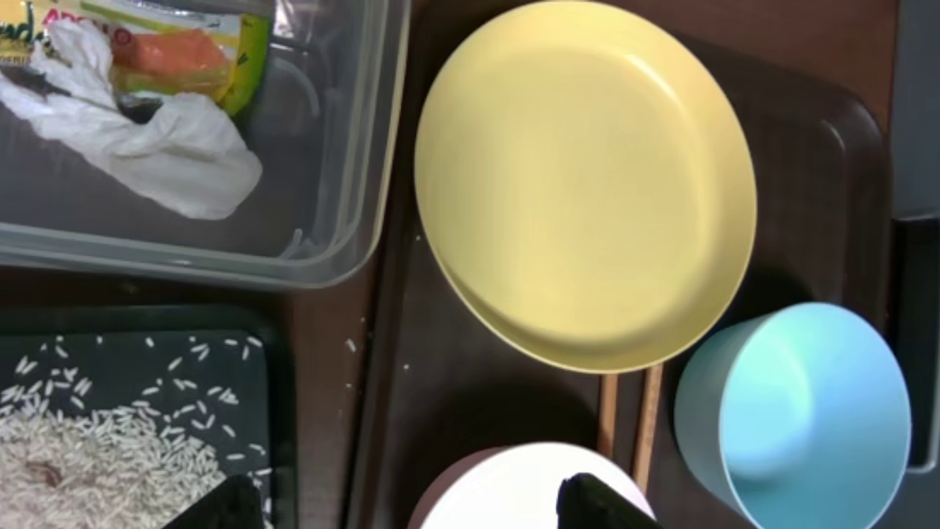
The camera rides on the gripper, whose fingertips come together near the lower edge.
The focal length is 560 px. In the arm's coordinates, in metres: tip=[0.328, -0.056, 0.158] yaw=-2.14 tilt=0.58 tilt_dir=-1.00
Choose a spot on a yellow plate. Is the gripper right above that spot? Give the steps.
Yellow plate: at (586, 180)
Spot straight below the gripper: (307, 404)
Gap right in the image ≈ 0.140 m
Gap up in the image ≈ 0.115 m
Image right, in the arm's axes = (cos(yaw), sin(yaw)) = (cos(-2.14), sin(-2.14)) = (-0.539, -0.842)
Image up, in the arm's axes = (-sin(yaw), cos(yaw)) = (0.842, -0.539)
Move = gap right × image right + gap up × image up = 0.140 × (-0.539, -0.842) + 0.115 × (0.842, -0.539) = (0.021, -0.180) m
Goal = tip + move = (0.328, -0.056) + (0.021, -0.180) = (0.349, -0.236) m
Length of the move = √(0.021² + (-0.180)²) = 0.181 m
Lined up (within 0.02 m)? 0.181 ≥ 0.02, so no
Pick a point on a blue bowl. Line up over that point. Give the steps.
Blue bowl: at (790, 398)
Spot straight below the gripper: (307, 404)
Gap right in the image ≈ 0.272 m
Gap up in the image ≈ 0.000 m
Image right, in the arm's axes = (cos(yaw), sin(yaw)) = (cos(-2.14), sin(-2.14)) = (-0.539, -0.842)
Image up, in the arm's axes = (-sin(yaw), cos(yaw)) = (0.842, -0.539)
Move = gap right × image right + gap up × image up = 0.272 × (-0.539, -0.842) + 0.000 × (0.842, -0.539) = (-0.147, -0.229) m
Goal = tip + move = (0.328, -0.056) + (-0.147, -0.229) = (0.181, -0.285) m
Length of the move = √((-0.147)² + (-0.229)²) = 0.272 m
Lined up before moving (within 0.02 m)? 0.272 ≥ 0.02, so no
